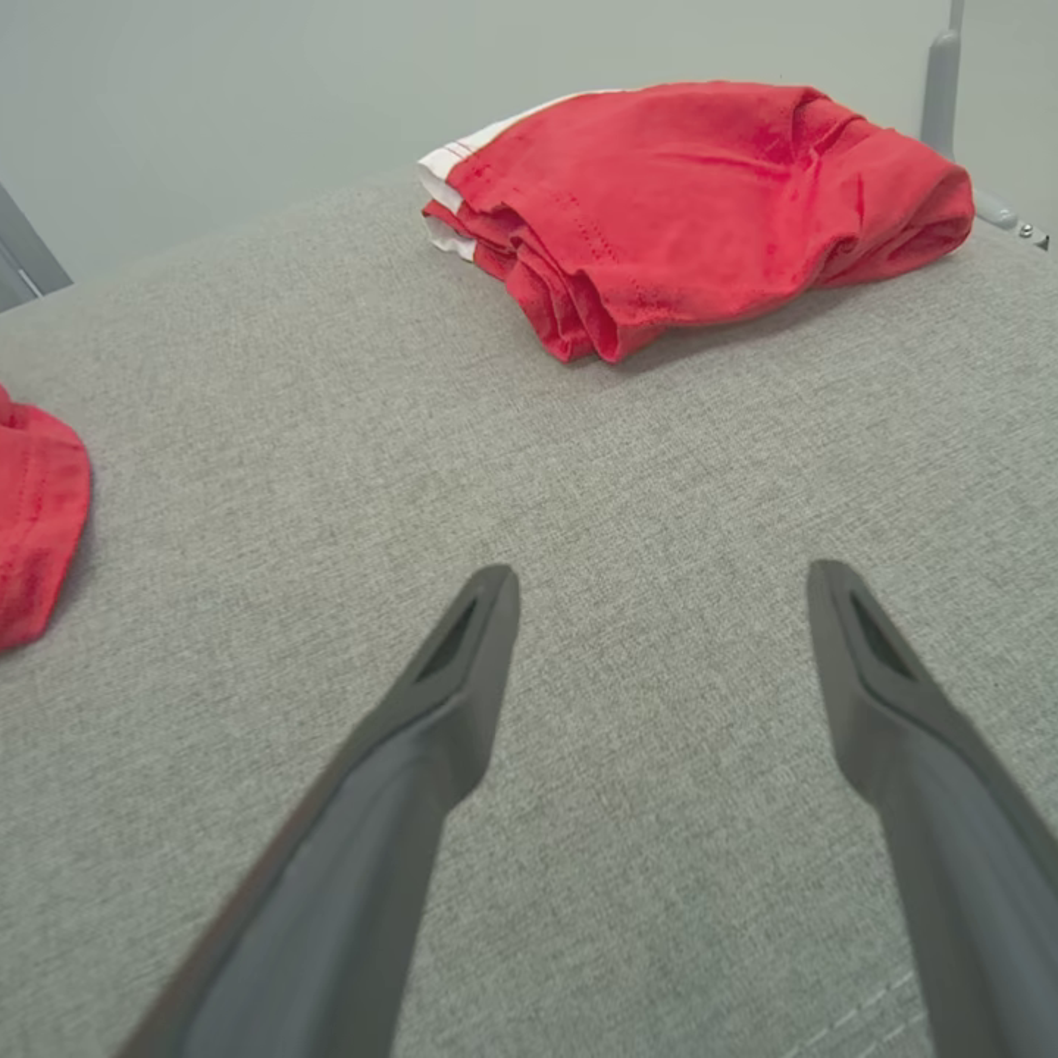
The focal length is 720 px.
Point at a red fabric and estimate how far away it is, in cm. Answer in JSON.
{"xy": [672, 200], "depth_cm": 24.1}
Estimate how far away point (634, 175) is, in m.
0.241
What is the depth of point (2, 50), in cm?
52.5
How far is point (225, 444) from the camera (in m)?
0.236
